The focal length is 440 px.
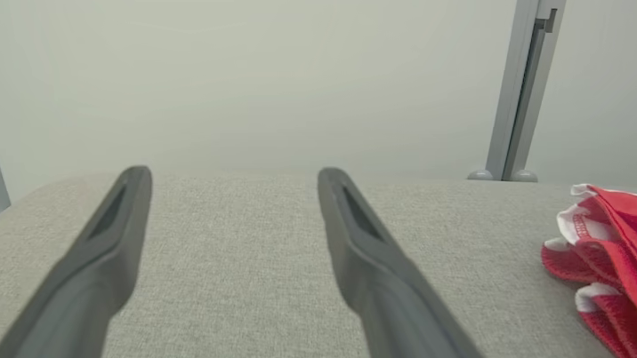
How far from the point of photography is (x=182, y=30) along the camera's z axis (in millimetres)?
690

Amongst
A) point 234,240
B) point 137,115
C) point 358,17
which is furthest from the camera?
point 137,115

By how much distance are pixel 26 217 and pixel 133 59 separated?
39.7 centimetres

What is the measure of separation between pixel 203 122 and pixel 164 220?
402mm

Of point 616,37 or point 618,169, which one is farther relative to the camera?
point 618,169

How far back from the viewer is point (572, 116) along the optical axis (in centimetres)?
74.9

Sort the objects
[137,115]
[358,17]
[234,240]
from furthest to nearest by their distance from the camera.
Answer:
1. [137,115]
2. [358,17]
3. [234,240]

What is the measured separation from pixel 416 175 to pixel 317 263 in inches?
19.42

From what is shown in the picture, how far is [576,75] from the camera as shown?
0.717 metres

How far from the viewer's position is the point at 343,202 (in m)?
0.096

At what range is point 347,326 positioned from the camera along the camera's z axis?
287 mm

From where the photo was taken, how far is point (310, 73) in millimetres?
718

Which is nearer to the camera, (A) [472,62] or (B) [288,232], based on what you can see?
(B) [288,232]

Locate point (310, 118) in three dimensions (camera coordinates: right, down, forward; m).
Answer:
(-0.012, -0.104, 0.755)

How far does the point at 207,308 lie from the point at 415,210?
0.702 ft

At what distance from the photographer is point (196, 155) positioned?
79.6 centimetres

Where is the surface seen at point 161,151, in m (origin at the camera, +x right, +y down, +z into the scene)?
(-0.295, -0.051, 0.796)

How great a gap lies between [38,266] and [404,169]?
1.969ft

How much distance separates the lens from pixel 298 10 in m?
0.671

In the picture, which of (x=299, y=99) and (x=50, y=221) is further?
(x=299, y=99)

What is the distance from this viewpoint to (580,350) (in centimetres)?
27.7

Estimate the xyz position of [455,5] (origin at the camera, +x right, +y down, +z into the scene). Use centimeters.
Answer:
(20.2, -25.7, 66.6)

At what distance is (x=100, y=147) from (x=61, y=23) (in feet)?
0.783
